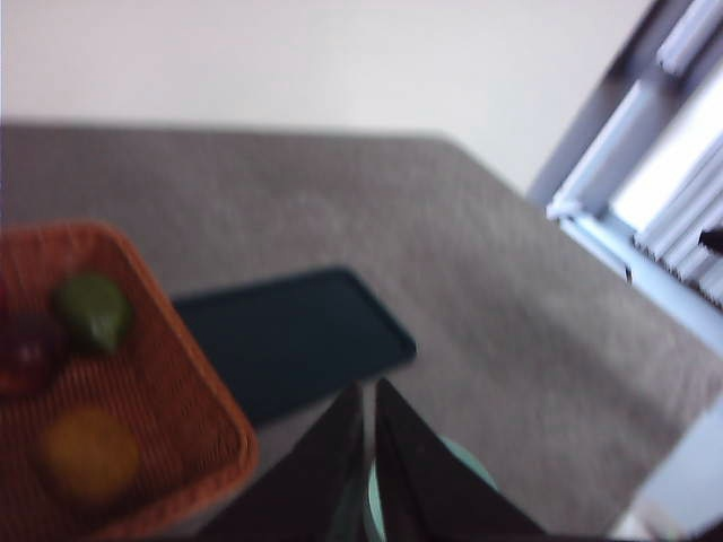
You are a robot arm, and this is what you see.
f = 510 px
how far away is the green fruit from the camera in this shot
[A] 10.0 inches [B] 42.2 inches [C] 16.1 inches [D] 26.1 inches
C
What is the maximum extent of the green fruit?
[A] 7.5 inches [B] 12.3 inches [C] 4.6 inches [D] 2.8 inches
D
